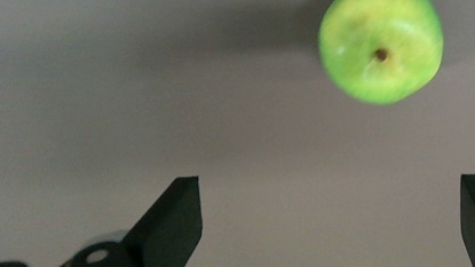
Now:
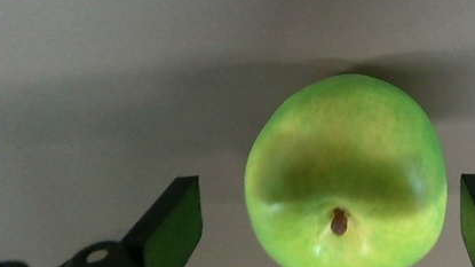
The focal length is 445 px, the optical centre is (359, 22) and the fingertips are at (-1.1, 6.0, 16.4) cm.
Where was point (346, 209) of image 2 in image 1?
[384, 48]
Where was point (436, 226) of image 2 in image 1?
[438, 57]
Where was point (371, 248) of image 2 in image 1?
[401, 67]
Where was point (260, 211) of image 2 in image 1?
[332, 52]
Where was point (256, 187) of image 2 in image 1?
[330, 38]
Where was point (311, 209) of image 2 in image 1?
[364, 47]
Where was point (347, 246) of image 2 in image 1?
[386, 69]
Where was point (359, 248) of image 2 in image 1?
[394, 68]
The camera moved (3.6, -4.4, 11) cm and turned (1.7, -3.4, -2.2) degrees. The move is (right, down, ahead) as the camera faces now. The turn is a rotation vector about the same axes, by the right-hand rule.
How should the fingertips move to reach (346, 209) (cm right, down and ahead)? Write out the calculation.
In image 1: (384, 48)
Lens distortion: small
Without the rotation = (384, 48) rotated by (-1.7, 3.4, 2.2) degrees = (409, 63)
Disparity in y = 63 - 209 = -146 px
Pixels from centre = 63 - 22 = 41 px
Depth = (focal length * move down - pixels from centre * move ahead) / disparity = (445 * (-4.4) - 41 * 11) / (-146) = (-1958 - 451) / (-146) = -2409 / (-146) = 16.5 cm
Right of the camera = (x - centre x) * depth / focal length = (346 - 359) * 16.5 / 445 = -0.5 cm
Down from the camera = (y - centre y) * depth / focal length = (209 - 22) * 16.5 / 445 = 6.9 cm
Offset = (right, down, depth) - fingertips = (-0.5, 6.9, 16.5) - (-1.1, 6.0, 16.4) = (0.6, 0.9, 0.1) cm
Between the fingers? maybe
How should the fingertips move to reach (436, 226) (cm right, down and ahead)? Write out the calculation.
In image 1: (438, 57)
Lens distortion: small
Without the rotation = (438, 57) rotated by (-1.7, 3.4, 2.2) degrees = (464, 74)
Disparity in y = 74 - 226 = -152 px
Pixels from centre = 74 - 22 = 52 px
Depth = (focal length * move down - pixels from centre * move ahead) / disparity = (445 * (-4.4) - 52 * 11) / (-152) = (-1958 - 572) / (-152) = -2530 / (-152) = 16.6 cm
Right of the camera = (x - centre x) * depth / focal length = (436 - 359) * 16.6 / 445 = 2.9 cm
Down from the camera = (y - centre y) * depth / focal length = (226 - 22) * 16.6 / 445 = 7.6 cm
Offset = (right, down, depth) - fingertips = (2.9, 7.6, 16.6) - (-1.1, 6.0, 16.4) = (4.0, 1.6, 0.2) cm
Between the fingers? maybe
